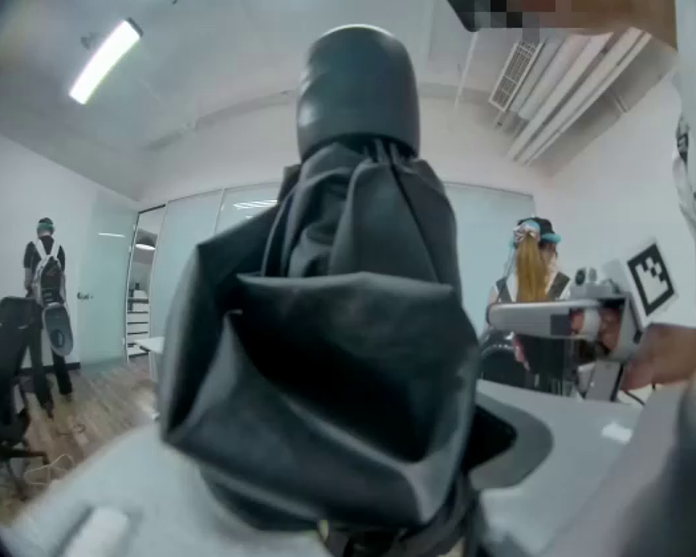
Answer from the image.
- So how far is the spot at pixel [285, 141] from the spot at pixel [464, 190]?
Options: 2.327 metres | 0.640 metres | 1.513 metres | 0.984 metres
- 2.327 metres
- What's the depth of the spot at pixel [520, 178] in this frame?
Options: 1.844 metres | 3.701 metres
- 1.844 metres
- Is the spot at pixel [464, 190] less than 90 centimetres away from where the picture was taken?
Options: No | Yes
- No
